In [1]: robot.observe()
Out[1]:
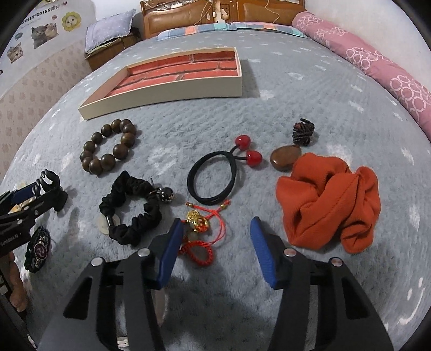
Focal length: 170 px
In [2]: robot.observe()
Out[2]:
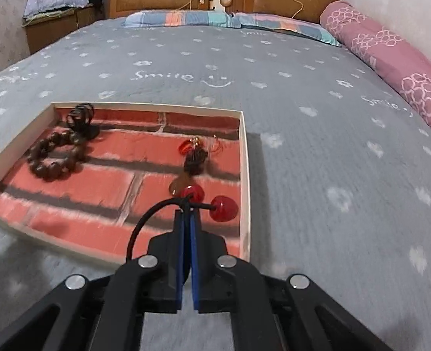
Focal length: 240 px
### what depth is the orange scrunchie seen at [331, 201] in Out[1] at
3.1 inches

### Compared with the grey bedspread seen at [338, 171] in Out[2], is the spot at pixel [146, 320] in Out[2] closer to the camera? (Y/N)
Y

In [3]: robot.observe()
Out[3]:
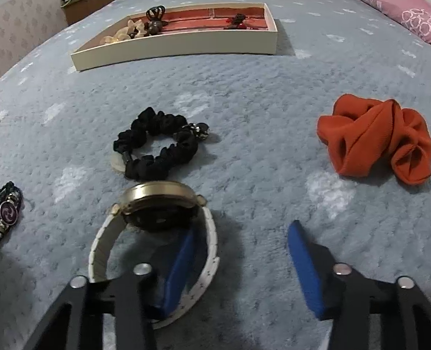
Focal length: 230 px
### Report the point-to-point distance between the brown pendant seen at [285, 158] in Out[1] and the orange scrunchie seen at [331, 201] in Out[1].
3.1 inches

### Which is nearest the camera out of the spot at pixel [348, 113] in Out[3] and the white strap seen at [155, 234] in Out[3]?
the white strap seen at [155, 234] in Out[3]

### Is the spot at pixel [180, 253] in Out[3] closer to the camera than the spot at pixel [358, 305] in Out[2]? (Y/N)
Y

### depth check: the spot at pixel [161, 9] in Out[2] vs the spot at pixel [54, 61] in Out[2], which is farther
the spot at pixel [161, 9] in Out[2]

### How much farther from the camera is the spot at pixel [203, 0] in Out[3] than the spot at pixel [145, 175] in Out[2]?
14.4 inches

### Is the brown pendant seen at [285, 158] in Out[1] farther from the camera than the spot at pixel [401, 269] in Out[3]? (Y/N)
Y

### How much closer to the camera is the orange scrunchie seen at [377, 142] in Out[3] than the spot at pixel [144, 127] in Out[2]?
9.1 inches

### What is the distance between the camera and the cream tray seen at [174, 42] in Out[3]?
10.7 inches

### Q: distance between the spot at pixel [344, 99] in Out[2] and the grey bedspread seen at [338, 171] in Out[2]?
12.0 inches

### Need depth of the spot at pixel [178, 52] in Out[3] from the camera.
11.1 inches

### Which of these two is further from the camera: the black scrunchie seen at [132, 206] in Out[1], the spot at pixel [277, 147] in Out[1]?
the spot at pixel [277, 147] in Out[1]

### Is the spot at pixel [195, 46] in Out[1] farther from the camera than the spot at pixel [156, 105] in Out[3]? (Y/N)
Y

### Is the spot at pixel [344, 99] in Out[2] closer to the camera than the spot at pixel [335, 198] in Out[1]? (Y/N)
N

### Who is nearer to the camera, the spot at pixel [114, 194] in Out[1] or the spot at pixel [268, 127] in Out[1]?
the spot at pixel [114, 194] in Out[1]

